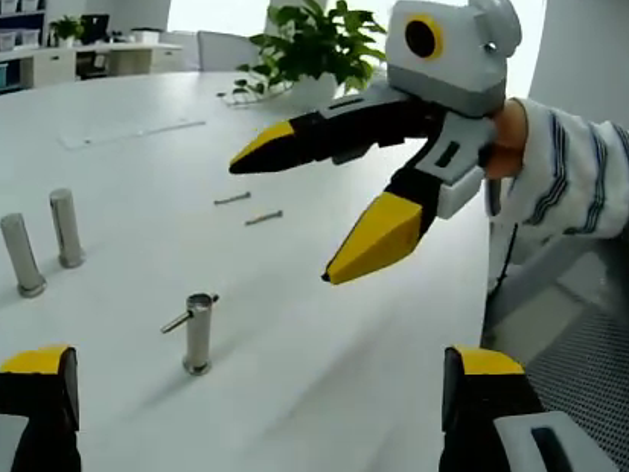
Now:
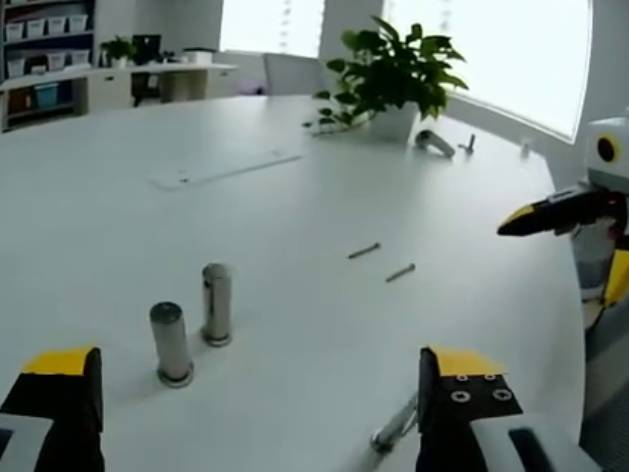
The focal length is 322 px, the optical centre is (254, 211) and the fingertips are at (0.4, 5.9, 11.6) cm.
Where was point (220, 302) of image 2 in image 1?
[64, 222]
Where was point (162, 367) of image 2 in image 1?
[19, 280]
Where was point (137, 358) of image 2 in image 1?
[5, 276]
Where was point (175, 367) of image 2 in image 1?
[25, 276]
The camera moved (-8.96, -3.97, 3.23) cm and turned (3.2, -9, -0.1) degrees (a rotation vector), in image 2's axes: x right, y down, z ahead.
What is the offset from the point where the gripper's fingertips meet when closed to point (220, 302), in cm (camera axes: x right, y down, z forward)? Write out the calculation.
Same point in image 1: (64, 222)
Lens distortion: too large to triangulate
Estimated depth ≈ 20.8 cm
Right of the camera ≈ -2.3 cm
Down from the camera ≈ 6.1 cm
From the fingertips = (right, down, depth) - fingertips = (-2.3, 6.1, 20.8) - (0.4, 5.9, 11.6) = (-2.7, 0.2, 9.2) cm
Is that point where the fingertips would close? no
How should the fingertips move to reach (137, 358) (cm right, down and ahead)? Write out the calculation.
Same point in image 1: (5, 276)
Lens distortion: noticeable, but triangulation still works here
Without the rotation = (5, 276) rotated by (-3.2, 9, 0.1) degrees = (75, 287)
Shift in y = 287 - 358 = -71 px
Pixels from centre = 287 - 211 = 76 px
Depth = (focal length · move down - pixels from centre · move ahead) / shift = (322 · (-3.97) - 76 · 3.23) / (-71) = (-1278.34 - 245.48) / (-71) = -1523.82 / (-71) = 21.5 cm
Right of the camera ≈ -8.9 cm
Down from the camera ≈ 11.3 cm
From the fingertips = (right, down, depth) - fingertips = (-8.9, 11.3, 21.5) - (0.4, 5.9, 11.6) = (-9.3, 5.4, 9.9) cm
Is that point where the fingertips would close? no
